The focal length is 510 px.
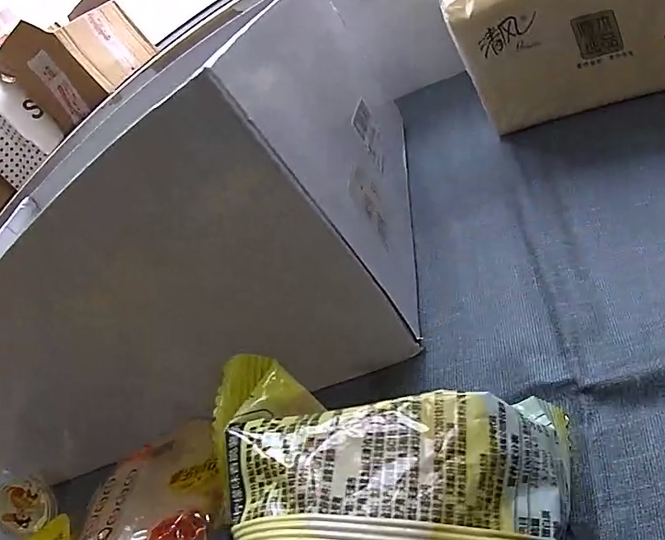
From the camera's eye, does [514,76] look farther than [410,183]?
No

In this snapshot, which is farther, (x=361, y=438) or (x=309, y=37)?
(x=309, y=37)

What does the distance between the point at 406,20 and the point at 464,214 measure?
0.199 m

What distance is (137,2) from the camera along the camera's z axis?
0.868 meters

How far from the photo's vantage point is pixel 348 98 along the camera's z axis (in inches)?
8.78

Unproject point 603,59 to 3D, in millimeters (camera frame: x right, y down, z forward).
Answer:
(125, -113, 211)

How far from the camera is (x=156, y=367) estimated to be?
187 mm

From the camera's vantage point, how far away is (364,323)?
0.551 ft

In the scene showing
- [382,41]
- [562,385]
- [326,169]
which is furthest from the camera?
[382,41]

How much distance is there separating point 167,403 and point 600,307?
6.83 inches

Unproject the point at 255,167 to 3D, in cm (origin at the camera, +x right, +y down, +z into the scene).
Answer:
(-2.0, -2.8, 13.2)

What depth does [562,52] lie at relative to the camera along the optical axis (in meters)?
0.213

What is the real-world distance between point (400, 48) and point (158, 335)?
28.1cm

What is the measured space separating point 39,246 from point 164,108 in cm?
6.8

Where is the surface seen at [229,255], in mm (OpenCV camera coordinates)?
(-31, -5, 151)

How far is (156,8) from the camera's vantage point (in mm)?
884

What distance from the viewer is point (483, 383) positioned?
0.154 m

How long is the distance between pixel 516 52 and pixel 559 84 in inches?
1.11

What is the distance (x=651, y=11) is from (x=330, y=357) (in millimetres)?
220

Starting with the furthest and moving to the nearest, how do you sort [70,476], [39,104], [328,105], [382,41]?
[39,104] → [382,41] → [70,476] → [328,105]

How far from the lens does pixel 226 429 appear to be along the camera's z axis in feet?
0.350

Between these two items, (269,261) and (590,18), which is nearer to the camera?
(269,261)

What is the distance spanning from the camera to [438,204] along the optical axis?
0.780 feet
